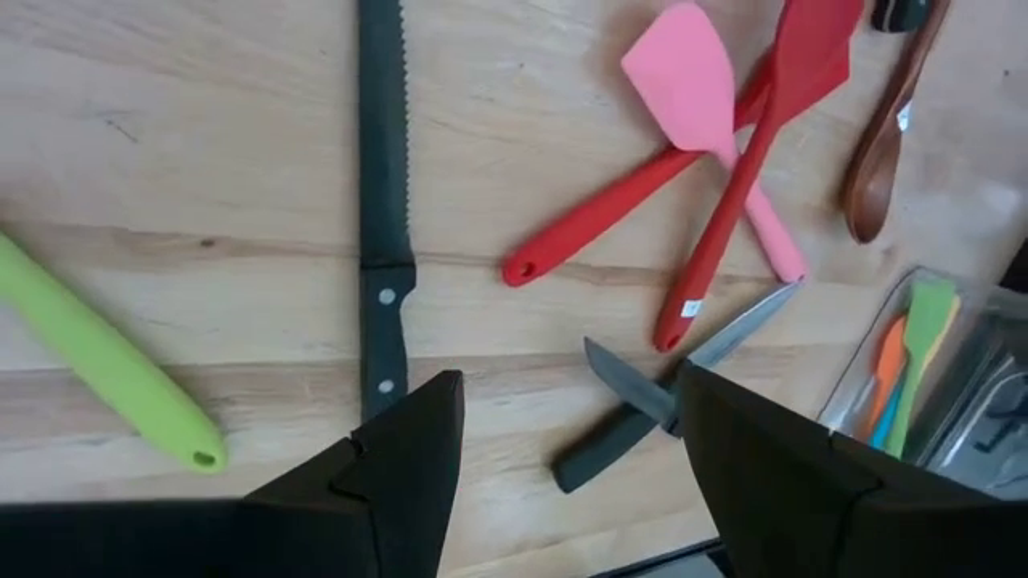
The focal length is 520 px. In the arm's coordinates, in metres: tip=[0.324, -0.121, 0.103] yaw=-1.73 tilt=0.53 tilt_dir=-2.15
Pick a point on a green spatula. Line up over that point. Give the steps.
Green spatula: at (97, 362)
Where the gripper would land: (410, 213)
Error right in the picture ≈ -0.106 m
Error up in the picture ≈ -0.028 m
Picture right, in the arm's axes = (cos(yaw), sin(yaw)) = (cos(-1.73), sin(-1.73)) = (-0.159, -0.987)
Picture up, in the arm's axes = (-sin(yaw), cos(yaw)) = (0.987, -0.159)
Move = error right * picture right + error up * picture up = -0.106 * (-0.159, -0.987) + (-0.028) * (0.987, -0.159) = (-0.011, 0.109) m
Goal = tip + move = (0.324, -0.121) + (-0.011, 0.109) = (0.313, -0.012) m
Length of the move = sqrt((-0.011)^2 + 0.109^2) = 0.110 m
Already lined up (within 0.02 m)? 0.110 >= 0.02, so no
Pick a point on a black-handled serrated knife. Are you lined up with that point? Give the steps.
Black-handled serrated knife: at (381, 241)
Where the gripper would land: (410, 213)
Error right in the picture ≈ -0.012 m
Error up in the picture ≈ -0.007 m
Picture right, in the arm's axes = (cos(yaw), sin(yaw)) = (cos(-1.73), sin(-1.73)) = (-0.159, -0.987)
Picture up, in the arm's axes = (-sin(yaw), cos(yaw)) = (0.987, -0.159)
Move = error right * picture right + error up * picture up = -0.012 * (-0.159, -0.987) + (-0.007) * (0.987, -0.159) = (-0.005, 0.013) m
Goal = tip + move = (0.324, -0.121) + (-0.005, 0.013) = (0.319, -0.108) m
Length of the move = sqrt((-0.005)^2 + 0.013^2) = 0.014 m
Lined up (within 0.02 m)? 0.014 < 0.02, so yes
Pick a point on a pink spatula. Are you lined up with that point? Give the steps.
Pink spatula: at (705, 111)
Where the gripper would land: (410, 213)
Error right in the picture ≈ 0.127 m
Error up in the picture ≈ 0.024 m
Picture right, in the arm's axes = (cos(yaw), sin(yaw)) = (cos(-1.73), sin(-1.73)) = (-0.159, -0.987)
Picture up, in the arm's axes = (-sin(yaw), cos(yaw)) = (0.987, -0.159)
Move = error right * picture right + error up * picture up = 0.127 * (-0.159, -0.987) + 0.024 * (0.987, -0.159) = (0.003, -0.129) m
Goal = tip + move = (0.324, -0.121) + (0.003, -0.129) = (0.327, -0.250) m
Length of the move = sqrt(0.003^2 + (-0.129)^2) = 0.129 m
Lined up (within 0.02 m)? 0.129 >= 0.02, so no
